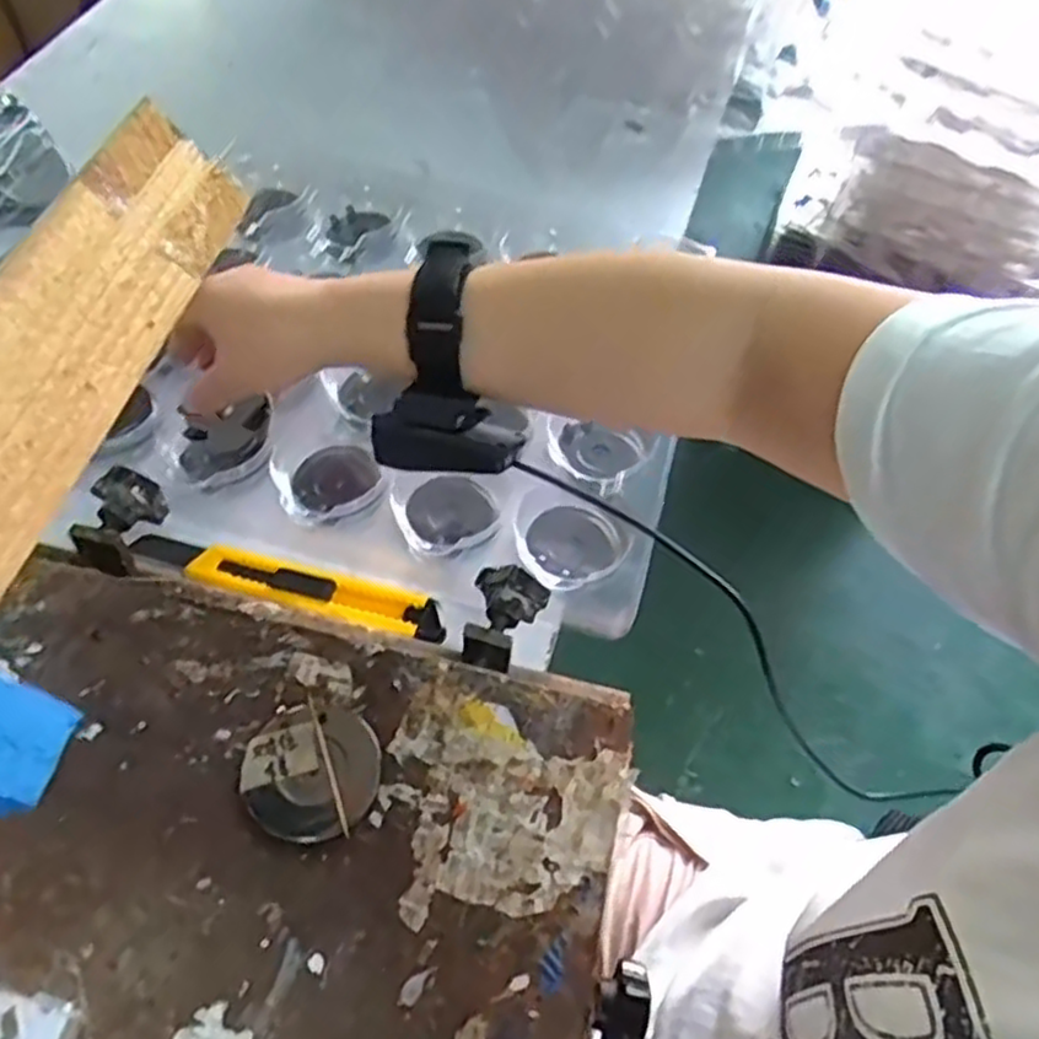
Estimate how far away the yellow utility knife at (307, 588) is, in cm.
46.0
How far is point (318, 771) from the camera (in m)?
0.340
